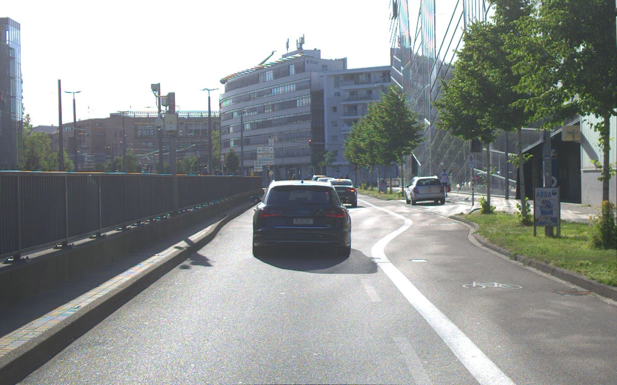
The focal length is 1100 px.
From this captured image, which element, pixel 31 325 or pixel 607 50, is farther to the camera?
pixel 607 50

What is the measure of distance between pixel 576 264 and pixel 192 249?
277 inches

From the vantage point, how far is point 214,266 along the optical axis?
719 inches

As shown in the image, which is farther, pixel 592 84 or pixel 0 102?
pixel 0 102

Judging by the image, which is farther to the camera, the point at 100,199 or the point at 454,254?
the point at 454,254

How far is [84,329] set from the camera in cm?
1024

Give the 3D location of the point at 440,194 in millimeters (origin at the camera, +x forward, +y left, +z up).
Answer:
(56876, -6915, -295)

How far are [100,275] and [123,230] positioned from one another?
14.7 feet

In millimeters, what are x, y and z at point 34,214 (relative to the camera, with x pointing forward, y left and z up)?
(12713, 3143, -292)

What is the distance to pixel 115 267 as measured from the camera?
1615 centimetres

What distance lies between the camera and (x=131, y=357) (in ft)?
30.2

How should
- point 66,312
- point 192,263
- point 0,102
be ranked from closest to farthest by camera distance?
point 66,312 → point 192,263 → point 0,102

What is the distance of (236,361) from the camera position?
29.6ft

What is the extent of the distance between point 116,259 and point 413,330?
23.6ft

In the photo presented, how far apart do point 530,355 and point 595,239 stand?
1473 centimetres

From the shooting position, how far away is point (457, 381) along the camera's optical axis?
8230 mm

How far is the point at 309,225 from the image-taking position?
761 inches

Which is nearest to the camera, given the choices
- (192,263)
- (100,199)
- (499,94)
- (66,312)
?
(66,312)

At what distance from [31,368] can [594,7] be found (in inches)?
540

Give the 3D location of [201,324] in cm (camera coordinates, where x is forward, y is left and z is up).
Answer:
(1126, 107, -138)

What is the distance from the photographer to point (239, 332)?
10.8 metres

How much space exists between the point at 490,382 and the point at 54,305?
530 cm

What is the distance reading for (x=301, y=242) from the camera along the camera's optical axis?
19360 mm
